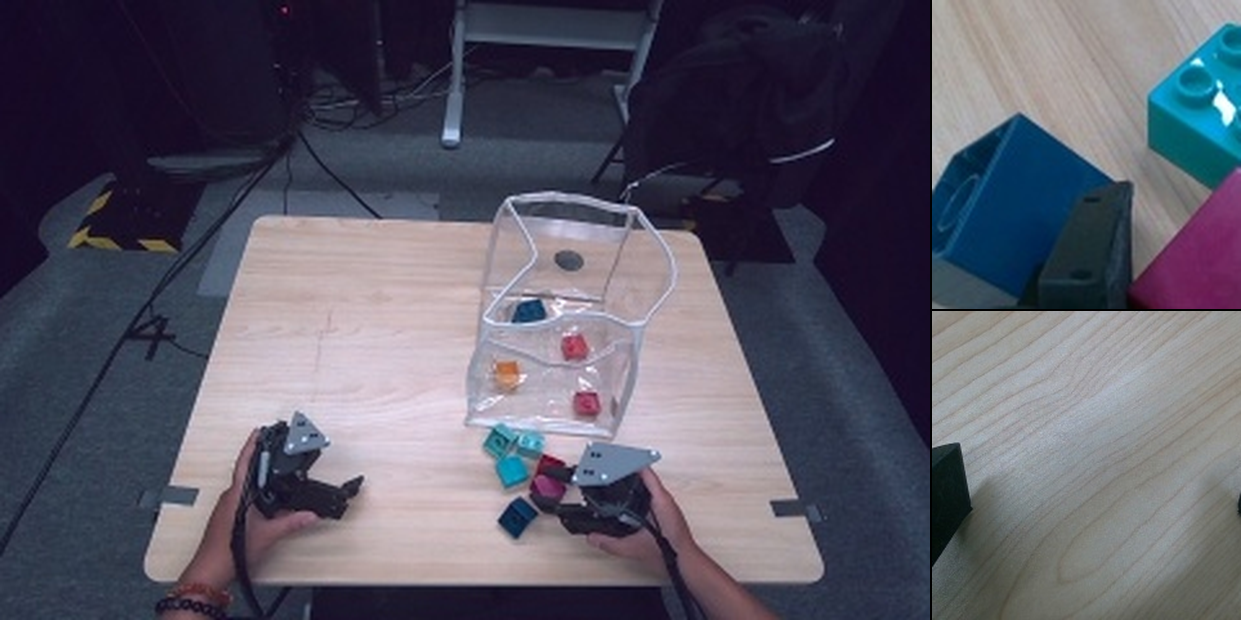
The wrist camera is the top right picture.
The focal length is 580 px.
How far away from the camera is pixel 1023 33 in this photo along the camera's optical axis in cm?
17.0

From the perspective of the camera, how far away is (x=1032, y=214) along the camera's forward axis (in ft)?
0.36

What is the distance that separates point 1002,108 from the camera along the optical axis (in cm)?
15.6

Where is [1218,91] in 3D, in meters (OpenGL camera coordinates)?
(0.030, 0.014, -0.129)

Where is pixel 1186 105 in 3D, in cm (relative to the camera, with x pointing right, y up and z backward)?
(2.2, 1.1, -12.6)

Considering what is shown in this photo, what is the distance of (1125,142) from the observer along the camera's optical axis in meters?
0.15

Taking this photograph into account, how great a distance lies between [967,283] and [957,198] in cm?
2.2

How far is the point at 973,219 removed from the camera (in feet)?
0.34

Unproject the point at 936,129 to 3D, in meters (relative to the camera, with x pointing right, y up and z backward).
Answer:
(-0.037, 0.006, -0.154)

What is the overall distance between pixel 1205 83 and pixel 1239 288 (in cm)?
5.8

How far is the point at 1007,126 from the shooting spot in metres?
0.12

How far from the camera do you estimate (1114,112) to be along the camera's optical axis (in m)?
0.15

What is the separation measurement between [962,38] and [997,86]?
0.069 ft

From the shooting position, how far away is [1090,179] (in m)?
0.11

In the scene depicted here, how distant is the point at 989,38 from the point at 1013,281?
87 mm

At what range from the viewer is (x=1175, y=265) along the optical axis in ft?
0.28

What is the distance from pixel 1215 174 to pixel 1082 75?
0.05m
